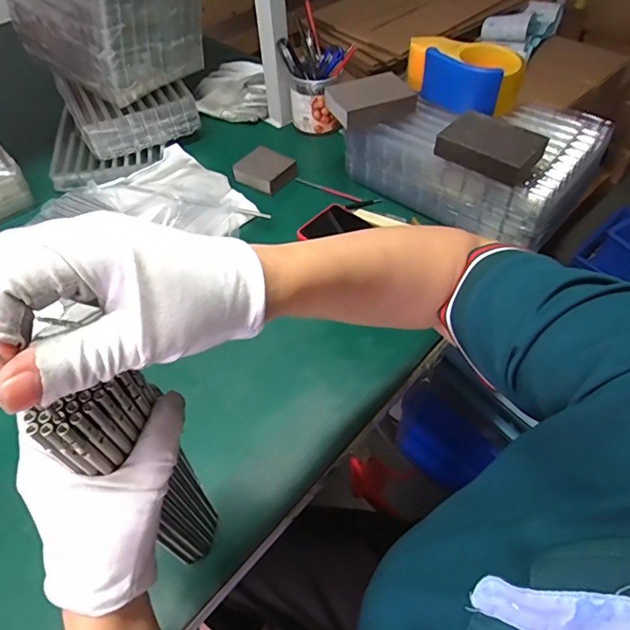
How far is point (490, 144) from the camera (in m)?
0.53
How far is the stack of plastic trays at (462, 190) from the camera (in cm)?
63.8
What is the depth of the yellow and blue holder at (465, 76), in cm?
62.4
